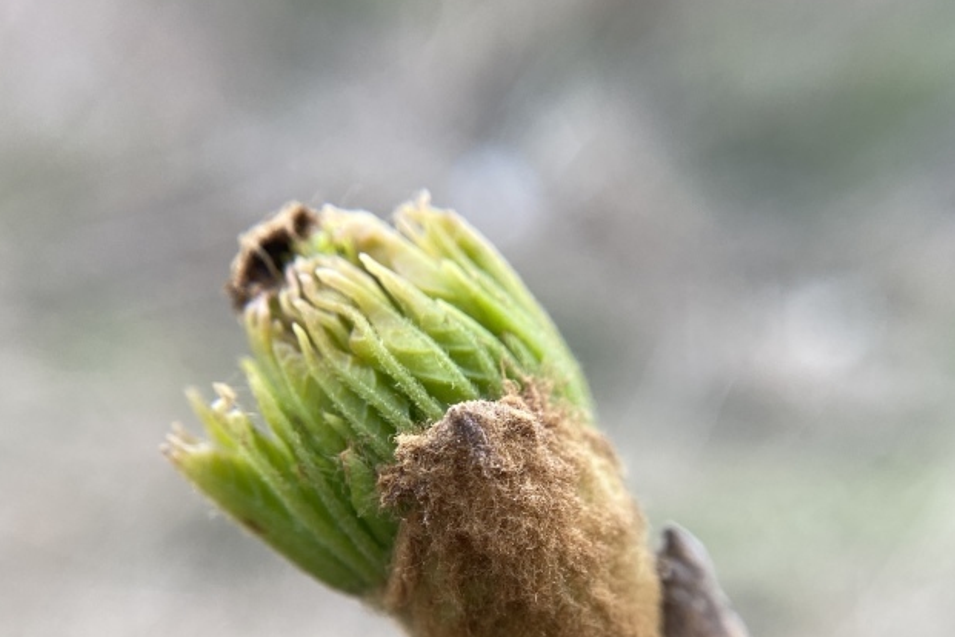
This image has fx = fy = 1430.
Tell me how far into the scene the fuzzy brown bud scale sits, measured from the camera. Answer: 4.2cm
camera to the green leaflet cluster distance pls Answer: 4.0cm
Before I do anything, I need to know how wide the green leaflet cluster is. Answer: 1.1cm
